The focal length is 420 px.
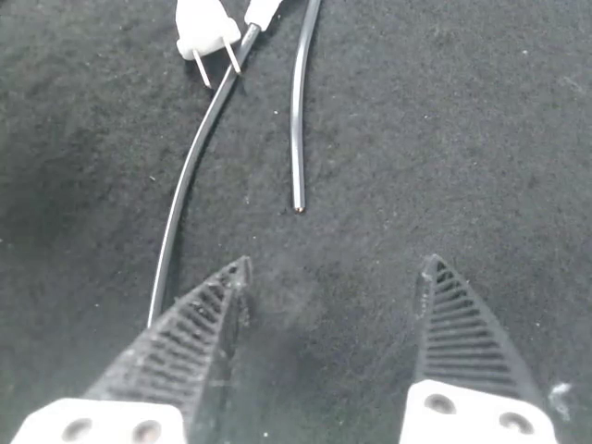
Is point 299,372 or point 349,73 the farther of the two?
point 349,73

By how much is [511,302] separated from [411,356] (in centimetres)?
4.5

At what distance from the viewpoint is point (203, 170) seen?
0.16m

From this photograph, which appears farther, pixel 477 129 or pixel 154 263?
pixel 477 129

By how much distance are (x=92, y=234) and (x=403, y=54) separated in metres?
0.14

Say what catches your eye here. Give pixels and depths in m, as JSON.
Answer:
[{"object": "two-prong plug", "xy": [208, 28], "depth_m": 0.156}]

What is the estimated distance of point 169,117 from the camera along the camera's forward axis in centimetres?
16.4

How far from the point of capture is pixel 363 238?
0.16m

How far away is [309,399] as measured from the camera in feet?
0.49

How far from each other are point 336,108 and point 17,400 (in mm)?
157

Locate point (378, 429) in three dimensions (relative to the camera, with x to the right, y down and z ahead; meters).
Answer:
(0.031, 0.076, 0.151)

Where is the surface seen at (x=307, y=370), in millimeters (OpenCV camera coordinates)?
(6, 56, 153)

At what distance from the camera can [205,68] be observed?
0.555 feet

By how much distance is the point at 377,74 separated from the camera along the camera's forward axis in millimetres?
176

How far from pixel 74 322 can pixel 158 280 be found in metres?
0.03

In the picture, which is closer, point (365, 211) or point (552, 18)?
point (365, 211)

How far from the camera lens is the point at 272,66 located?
0.17m

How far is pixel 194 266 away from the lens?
15.5cm
